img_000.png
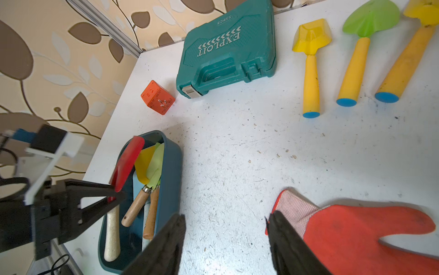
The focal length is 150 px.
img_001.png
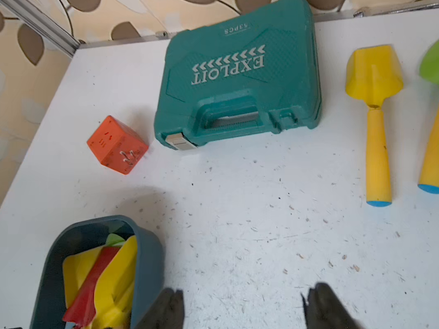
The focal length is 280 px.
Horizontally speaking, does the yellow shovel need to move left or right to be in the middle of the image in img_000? left
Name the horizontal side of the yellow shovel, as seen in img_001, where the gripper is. left
